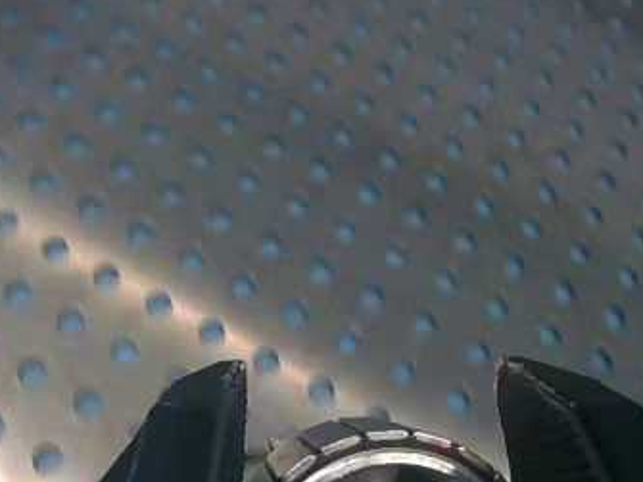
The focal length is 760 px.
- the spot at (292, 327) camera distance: 20.3 centimeters.
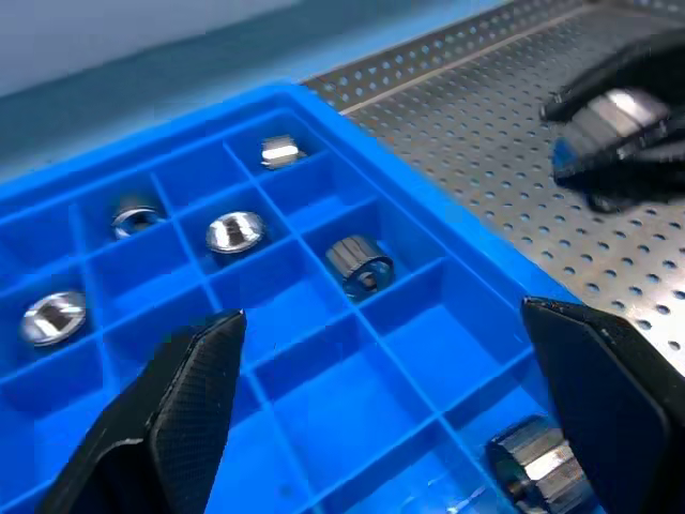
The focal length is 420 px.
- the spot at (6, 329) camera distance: 20.8 centimeters.
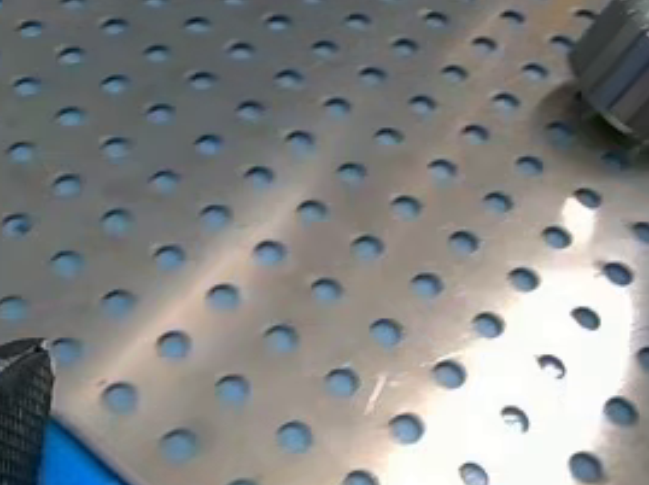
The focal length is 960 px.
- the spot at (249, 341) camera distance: 18.5 centimeters.
